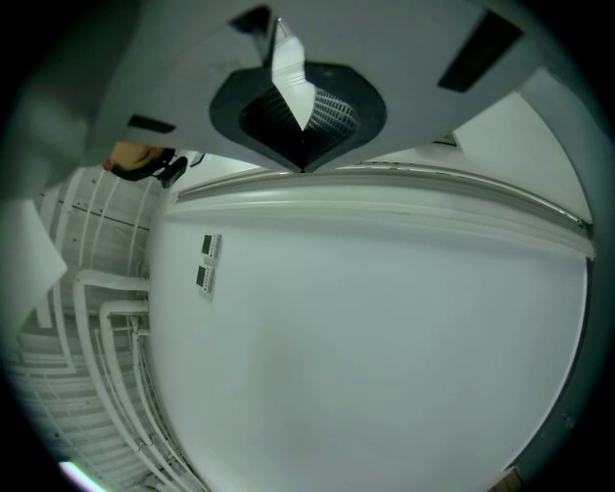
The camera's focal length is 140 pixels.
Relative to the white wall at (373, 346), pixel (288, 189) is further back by 0.111 m.
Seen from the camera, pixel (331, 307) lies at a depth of 0.275 m.
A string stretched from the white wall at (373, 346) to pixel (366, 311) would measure 0.073 m.
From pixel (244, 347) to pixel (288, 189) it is 0.439 m.
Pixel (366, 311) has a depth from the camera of 0.248 m.
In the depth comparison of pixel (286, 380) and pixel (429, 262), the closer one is pixel (429, 262).
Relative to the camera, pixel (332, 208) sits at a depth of 0.292 m.
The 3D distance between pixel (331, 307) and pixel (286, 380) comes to 0.224 m.
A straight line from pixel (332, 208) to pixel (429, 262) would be 0.219 m long.
